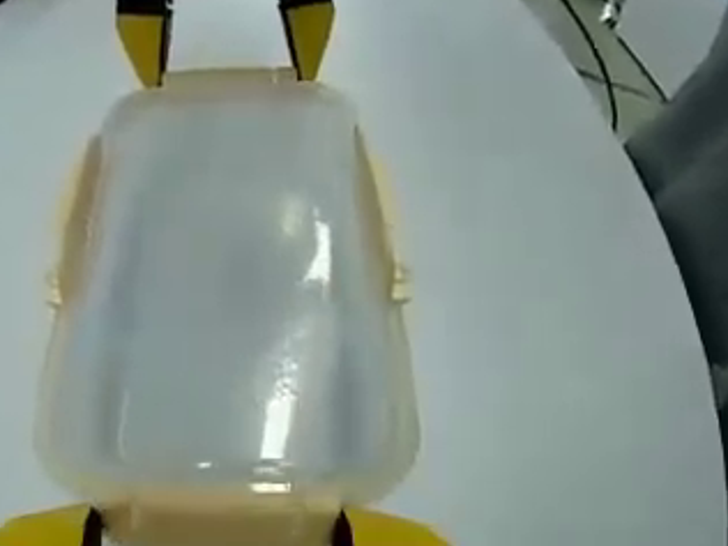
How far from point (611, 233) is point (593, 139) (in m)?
0.098

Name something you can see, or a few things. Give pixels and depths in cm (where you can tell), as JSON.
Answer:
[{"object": "clear plastic food container", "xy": [231, 293]}, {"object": "pale yellow latch", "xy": [222, 521], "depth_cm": 10.5}]

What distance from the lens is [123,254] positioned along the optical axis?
0.192 m

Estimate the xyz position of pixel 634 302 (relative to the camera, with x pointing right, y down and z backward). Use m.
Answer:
(0.168, 0.016, -0.264)

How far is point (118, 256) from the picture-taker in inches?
7.52

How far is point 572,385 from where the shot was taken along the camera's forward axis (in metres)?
0.226

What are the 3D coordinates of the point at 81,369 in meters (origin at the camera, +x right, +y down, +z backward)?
(-0.112, 0.040, -0.170)

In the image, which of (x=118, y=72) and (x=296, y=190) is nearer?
(x=296, y=190)

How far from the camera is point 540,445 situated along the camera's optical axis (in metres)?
0.206

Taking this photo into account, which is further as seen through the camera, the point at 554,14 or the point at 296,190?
the point at 554,14

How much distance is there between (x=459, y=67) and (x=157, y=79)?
10.24 inches

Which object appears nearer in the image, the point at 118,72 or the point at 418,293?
the point at 418,293

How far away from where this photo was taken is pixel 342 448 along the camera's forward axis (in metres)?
0.177

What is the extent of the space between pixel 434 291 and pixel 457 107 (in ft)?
0.526

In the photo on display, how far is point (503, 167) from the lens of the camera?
304 millimetres

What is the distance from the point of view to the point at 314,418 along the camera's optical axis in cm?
18.0

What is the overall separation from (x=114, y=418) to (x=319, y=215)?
0.124 metres

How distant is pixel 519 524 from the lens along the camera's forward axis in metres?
0.184
